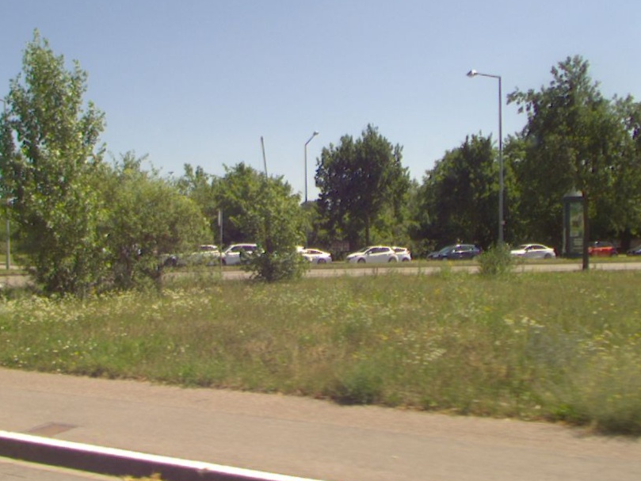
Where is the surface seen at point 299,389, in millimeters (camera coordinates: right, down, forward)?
(-215, 1372, 7421)

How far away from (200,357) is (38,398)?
1.83 meters

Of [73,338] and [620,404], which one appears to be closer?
[620,404]

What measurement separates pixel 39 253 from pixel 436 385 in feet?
42.3

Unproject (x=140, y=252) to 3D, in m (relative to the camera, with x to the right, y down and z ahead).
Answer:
(-5.04, 0.31, 21.32)

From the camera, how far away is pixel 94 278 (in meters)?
17.8

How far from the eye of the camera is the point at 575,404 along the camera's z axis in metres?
6.39

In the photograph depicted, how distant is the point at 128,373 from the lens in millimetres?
8297

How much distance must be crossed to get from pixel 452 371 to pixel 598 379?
1.29m

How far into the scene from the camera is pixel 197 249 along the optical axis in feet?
67.3

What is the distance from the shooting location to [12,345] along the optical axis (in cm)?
945

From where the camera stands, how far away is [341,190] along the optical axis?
2531 inches

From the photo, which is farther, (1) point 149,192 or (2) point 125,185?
(2) point 125,185

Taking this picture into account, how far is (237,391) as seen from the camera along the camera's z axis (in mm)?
7561

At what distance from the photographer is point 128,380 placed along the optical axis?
8183 millimetres

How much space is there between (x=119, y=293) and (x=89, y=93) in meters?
4.80

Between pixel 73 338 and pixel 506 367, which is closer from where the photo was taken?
pixel 506 367

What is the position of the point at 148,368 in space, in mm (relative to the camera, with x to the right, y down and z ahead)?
(-1884, 1344, 8337)

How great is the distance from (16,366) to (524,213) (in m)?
67.0

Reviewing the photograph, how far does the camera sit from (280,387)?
751 cm

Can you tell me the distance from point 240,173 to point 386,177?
38.0 feet

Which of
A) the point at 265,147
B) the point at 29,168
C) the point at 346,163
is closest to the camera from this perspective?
the point at 29,168

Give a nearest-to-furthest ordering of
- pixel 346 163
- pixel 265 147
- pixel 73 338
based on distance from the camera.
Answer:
pixel 73 338
pixel 265 147
pixel 346 163
